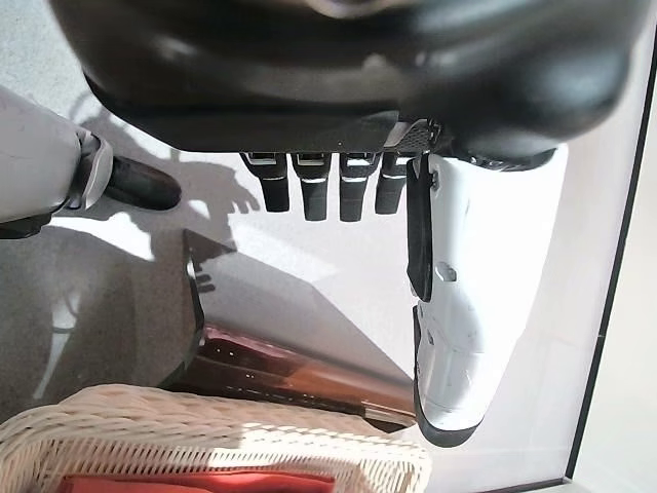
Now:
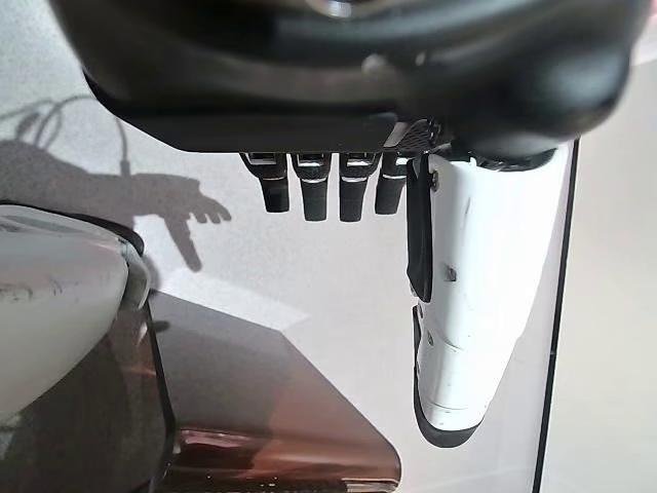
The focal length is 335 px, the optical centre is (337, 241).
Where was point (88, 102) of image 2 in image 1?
hidden
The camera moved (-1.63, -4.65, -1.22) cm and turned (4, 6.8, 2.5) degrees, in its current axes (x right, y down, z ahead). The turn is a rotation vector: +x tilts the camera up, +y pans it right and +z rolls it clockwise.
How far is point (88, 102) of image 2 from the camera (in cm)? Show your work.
In image 1: hidden, so can't triangulate
Depth ≈ 51.3 cm
